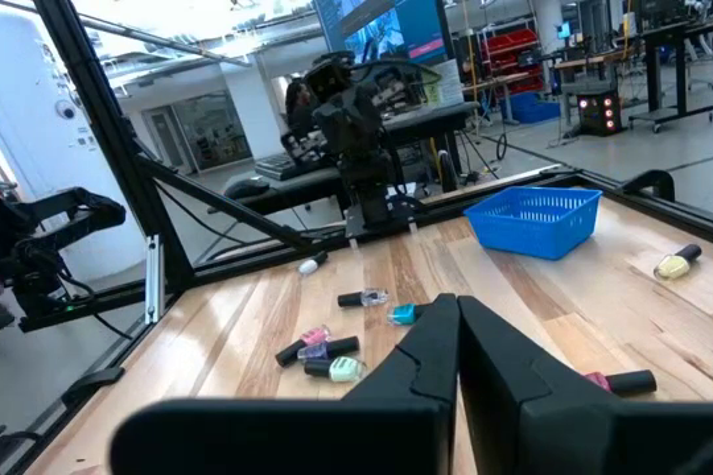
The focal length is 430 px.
> To slide the blue basket seen at (535,222) toward the centre of the photo, which side of it should I push, right or left?
Right.
> Does moving the blue basket seen at (535,222) to the image centre require decreasing its x-coordinate?
Yes.
> To push the dark cap seen at (317,367) away from the gripper, which side of it should your hand go on, left or right, as seen from the camera?
Right.
